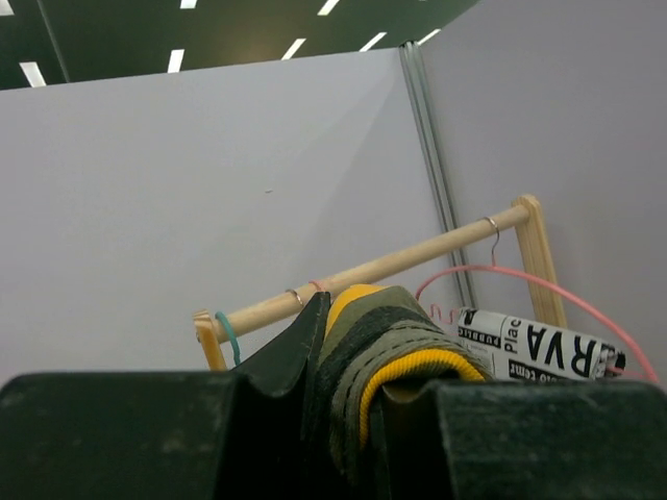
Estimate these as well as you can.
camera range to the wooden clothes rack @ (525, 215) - 26 inches
